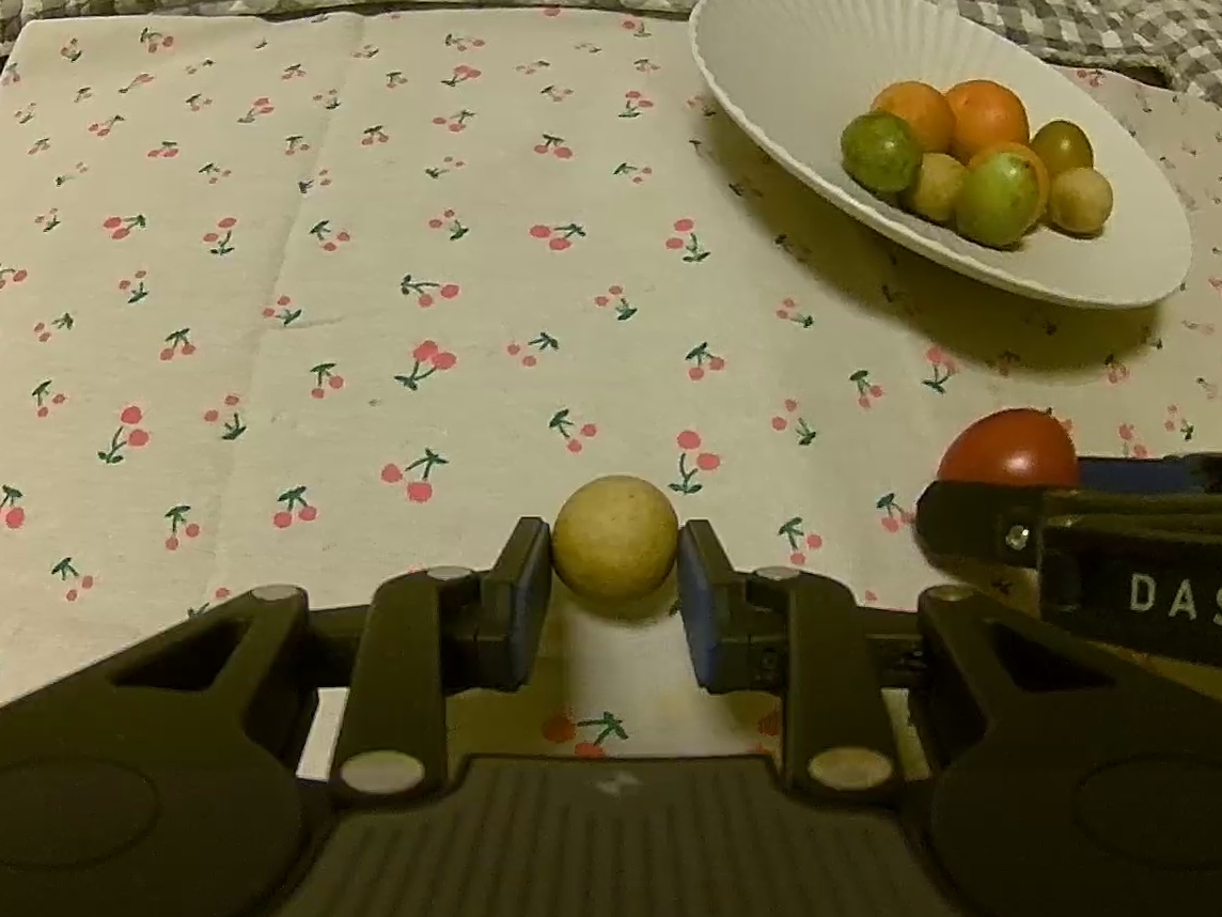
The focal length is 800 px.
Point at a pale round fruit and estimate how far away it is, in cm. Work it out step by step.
Pixel: (616, 527)
Edge pixels: (615, 476), (615, 601)
Size in pixels = 601 - 476 = 125 px
Physical size ≈ 2.4 cm
Depth = focal length · physical size / size in pixels = 800 · 2.4 / 125 = 15.4 cm
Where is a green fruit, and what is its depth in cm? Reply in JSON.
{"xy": [878, 145], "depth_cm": 25.3}
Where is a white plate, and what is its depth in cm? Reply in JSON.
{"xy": [795, 53], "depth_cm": 31.3}
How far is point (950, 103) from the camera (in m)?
0.296
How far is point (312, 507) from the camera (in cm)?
18.4
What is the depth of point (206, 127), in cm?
28.1
